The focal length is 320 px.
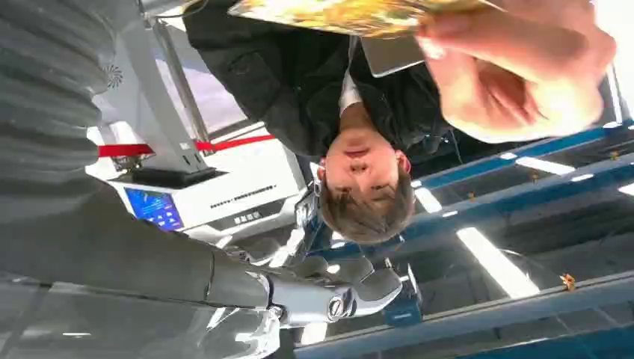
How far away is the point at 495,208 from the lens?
3864 millimetres

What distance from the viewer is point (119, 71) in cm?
128.6

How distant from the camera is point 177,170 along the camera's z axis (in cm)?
134.6

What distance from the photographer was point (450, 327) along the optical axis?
7.218ft

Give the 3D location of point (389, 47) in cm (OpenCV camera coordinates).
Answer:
(6.4, -12.0, 28.6)

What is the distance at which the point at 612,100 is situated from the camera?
15.211 ft

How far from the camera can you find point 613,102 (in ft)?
15.196

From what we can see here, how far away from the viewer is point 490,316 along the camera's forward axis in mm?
2145

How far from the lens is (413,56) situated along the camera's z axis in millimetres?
282

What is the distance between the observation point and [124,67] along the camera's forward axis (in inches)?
50.37
